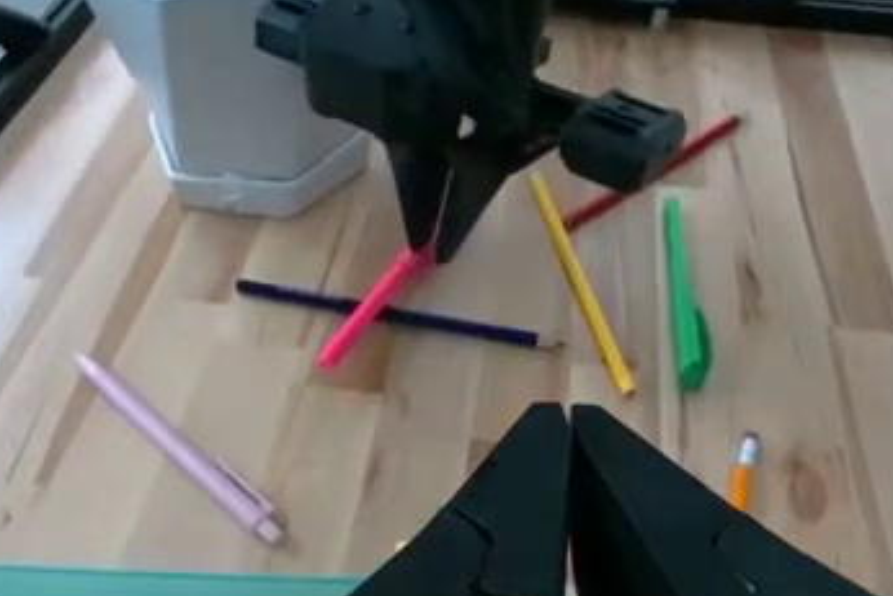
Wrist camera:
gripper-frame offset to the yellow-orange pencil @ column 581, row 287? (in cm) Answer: 3.0 to the right; 9.0 down; 32.6 forward
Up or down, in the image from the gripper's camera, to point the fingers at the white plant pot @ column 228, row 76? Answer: up
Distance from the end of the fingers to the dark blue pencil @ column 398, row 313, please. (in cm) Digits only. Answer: 32.7
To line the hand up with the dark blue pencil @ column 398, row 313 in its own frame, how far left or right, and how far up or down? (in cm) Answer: 6.5 to the left; 9.7 down
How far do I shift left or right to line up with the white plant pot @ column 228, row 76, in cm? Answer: 14.8 to the left
